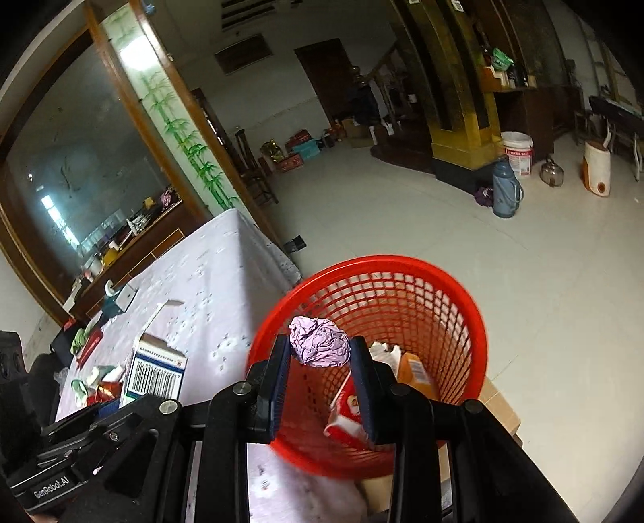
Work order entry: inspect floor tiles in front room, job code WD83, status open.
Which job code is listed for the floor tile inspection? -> The job code listed is WD83.
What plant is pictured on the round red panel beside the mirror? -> The panel is not round and red but long and pale, and it shows green bamboo.
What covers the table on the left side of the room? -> A pale, patterned tablecloth covers the table.
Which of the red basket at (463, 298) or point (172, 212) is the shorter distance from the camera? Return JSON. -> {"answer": "red basket at (463, 298)"}
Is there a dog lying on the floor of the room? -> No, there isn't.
